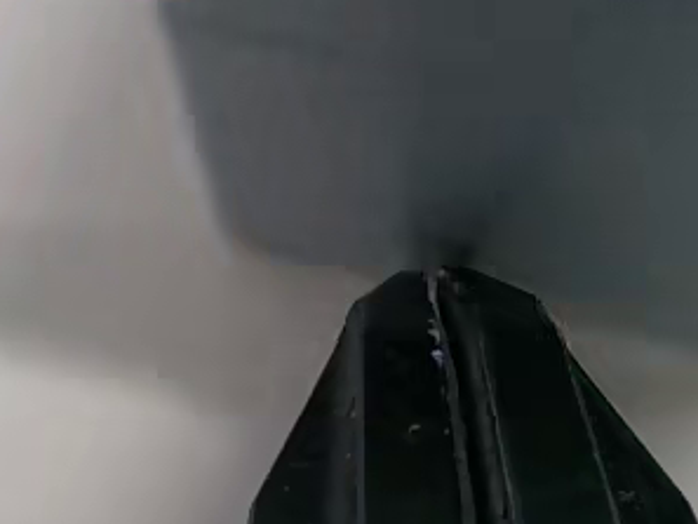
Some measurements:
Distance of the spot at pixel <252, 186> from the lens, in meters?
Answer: Maybe 0.090 m.
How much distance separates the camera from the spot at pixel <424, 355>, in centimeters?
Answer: Somewhere near 7.3 cm.
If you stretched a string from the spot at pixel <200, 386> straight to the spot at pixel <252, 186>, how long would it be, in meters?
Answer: My estimate is 0.027 m.
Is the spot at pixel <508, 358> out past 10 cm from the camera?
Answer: No
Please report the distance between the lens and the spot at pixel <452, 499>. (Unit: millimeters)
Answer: About 62 mm.
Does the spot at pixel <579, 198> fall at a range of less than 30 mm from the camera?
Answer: No
